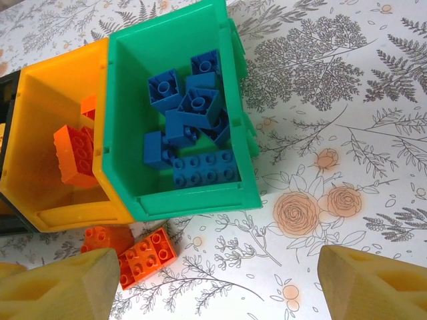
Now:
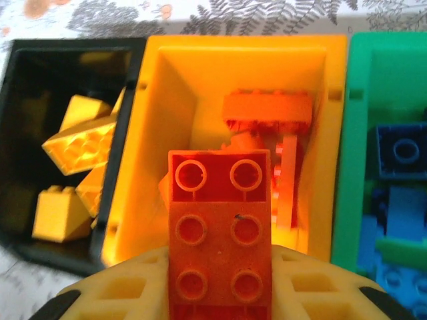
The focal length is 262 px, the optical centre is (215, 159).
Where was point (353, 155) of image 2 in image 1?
[110, 90]
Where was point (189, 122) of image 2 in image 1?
[73, 119]
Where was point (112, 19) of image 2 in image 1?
hidden
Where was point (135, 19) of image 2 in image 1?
hidden
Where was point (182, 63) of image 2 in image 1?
[44, 79]
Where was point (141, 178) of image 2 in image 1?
[23, 144]
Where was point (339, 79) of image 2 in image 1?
[105, 59]
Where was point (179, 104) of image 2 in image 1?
[56, 106]
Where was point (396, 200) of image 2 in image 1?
[168, 117]
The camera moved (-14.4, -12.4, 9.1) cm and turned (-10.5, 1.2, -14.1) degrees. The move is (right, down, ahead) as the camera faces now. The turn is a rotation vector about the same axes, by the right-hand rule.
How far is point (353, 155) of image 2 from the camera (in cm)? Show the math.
Same point in image 1: (110, 90)
Lens distortion: small
With the camera's turn undone = (110, 90) rotated by (10.5, -1.2, 14.1) degrees = (123, 8)
Shift in x = 123 − 353 = -230 px
Pixels from centre = 123 − 215 = -92 px
Depth = (focal length × move right − pixels from centre × move ahead) ÷ shift = (262 × (-14.4) − (-92) × 9.1) ÷ (-230) = (-3772.8 − (-837.2)) ÷ (-230) = -2935.6 ÷ (-230) = 12.8 cm
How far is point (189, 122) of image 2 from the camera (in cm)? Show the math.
Same point in image 1: (73, 119)
Lens distortion: small
With the camera's turn undone = (73, 119) rotated by (10.5, -1.2, 14.1) degrees = (78, 30)
Shift in x = 78 − 189 = -111 px
Pixels from centre = 78 − 215 = -137 px
Depth = (focal length × move right − pixels from centre × move ahead) ÷ shift = (262 × (-14.4) − (-137) × 9.1) ÷ (-111) = (-3772.8 − (-1246.7)) ÷ (-111) = -2526.1 ÷ (-111) = 22.8 cm
